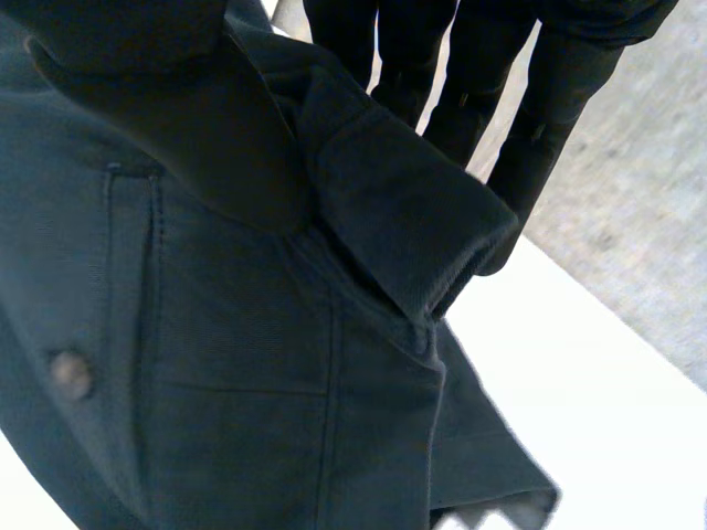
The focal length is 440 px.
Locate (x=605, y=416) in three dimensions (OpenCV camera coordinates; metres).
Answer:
(0.236, 0.143, 0.398)

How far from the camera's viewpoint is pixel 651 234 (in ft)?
1.91

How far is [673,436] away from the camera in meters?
0.43

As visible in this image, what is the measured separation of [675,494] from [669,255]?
0.33 meters

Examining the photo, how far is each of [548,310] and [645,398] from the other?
13.3 cm

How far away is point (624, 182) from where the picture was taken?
59.1 cm

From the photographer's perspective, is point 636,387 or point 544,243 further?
point 544,243

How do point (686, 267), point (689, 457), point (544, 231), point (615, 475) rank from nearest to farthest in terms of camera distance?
1. point (615, 475)
2. point (689, 457)
3. point (686, 267)
4. point (544, 231)

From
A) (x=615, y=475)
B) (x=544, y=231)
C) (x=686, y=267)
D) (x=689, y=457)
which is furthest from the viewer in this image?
(x=544, y=231)

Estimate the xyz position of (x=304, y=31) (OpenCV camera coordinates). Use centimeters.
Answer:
(-9.3, -47.1, 88.5)

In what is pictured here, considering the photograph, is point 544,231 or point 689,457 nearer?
point 689,457

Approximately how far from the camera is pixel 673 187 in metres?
0.56

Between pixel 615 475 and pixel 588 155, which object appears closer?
pixel 615 475

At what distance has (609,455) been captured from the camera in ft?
1.16

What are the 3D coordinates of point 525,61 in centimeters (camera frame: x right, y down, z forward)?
(26.0, -29.6, 63.8)

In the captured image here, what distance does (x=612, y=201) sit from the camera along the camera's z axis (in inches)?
23.77

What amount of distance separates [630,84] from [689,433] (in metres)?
0.43

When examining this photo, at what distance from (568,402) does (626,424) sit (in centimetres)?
7.5

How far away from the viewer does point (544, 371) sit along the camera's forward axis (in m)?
0.40

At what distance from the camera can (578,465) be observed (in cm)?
32.6

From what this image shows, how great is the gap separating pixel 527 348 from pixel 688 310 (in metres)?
0.32

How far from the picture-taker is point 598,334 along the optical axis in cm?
53.9

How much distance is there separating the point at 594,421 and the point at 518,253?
0.906ft
